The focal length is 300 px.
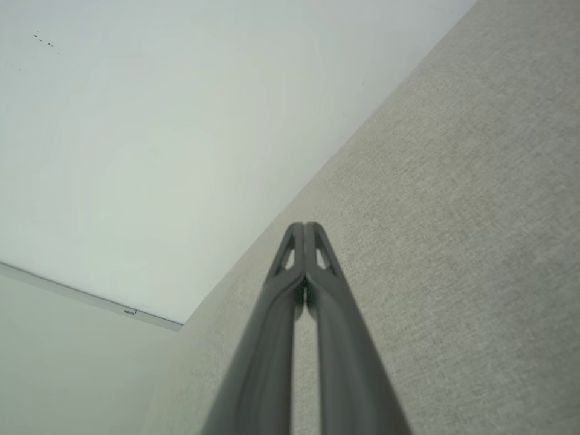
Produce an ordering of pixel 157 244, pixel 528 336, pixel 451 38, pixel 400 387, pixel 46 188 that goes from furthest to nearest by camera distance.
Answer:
pixel 157 244 → pixel 46 188 → pixel 451 38 → pixel 400 387 → pixel 528 336

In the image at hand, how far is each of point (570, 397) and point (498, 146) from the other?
0.493 feet

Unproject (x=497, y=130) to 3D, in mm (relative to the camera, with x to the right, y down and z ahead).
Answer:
(147, -61, 200)

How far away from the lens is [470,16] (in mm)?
312

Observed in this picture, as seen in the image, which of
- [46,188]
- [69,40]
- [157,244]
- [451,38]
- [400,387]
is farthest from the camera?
[157,244]

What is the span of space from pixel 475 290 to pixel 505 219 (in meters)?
0.046

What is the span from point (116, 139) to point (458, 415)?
59.5 cm

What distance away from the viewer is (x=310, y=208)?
40.7 centimetres

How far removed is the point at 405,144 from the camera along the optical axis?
0.937 feet

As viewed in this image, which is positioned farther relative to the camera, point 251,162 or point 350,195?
point 251,162

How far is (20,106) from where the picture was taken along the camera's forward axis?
49.7cm

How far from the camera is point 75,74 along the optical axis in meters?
0.458

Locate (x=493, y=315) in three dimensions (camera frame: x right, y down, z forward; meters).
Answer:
(0.107, 0.052, 0.149)

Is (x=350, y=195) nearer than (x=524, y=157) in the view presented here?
No

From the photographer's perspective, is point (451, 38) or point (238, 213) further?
point (238, 213)

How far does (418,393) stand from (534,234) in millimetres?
108

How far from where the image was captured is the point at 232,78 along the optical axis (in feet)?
1.487

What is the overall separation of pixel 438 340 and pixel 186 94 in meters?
0.474

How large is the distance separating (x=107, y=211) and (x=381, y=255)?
61.8cm

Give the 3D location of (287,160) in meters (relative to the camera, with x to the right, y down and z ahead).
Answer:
(-0.005, -0.107, 0.551)

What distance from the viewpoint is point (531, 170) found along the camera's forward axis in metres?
0.166

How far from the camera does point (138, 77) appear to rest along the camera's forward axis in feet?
1.498

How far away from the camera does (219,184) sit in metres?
0.590
